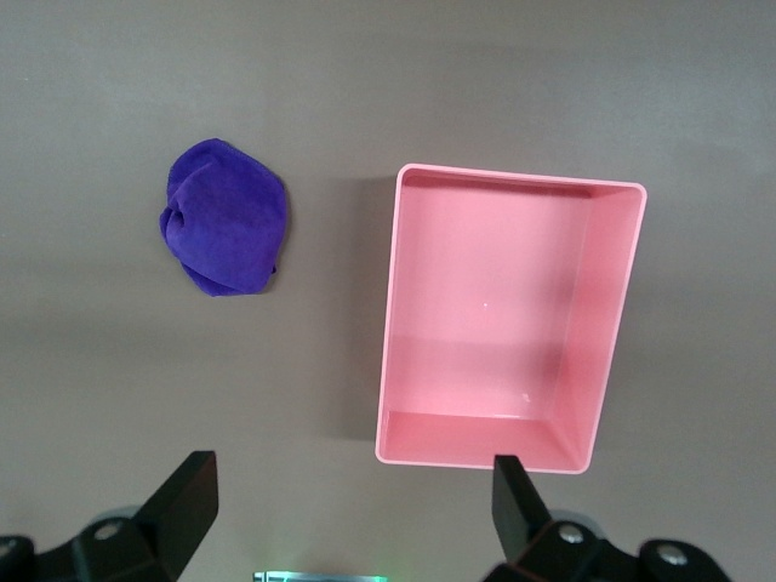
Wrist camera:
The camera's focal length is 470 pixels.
Give the along-axis distance from the fingertip plane to the pink bin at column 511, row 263. (Unit: mm)
Answer:
Around 410 millimeters.
Gripper needs to go left or right to reach the pink bin?
Answer:
Right.
If I want the jaws centered on the pink bin vertically in the wrist view, how far up or down do I go (mm)?
Answer:
Up: 48 millimeters.
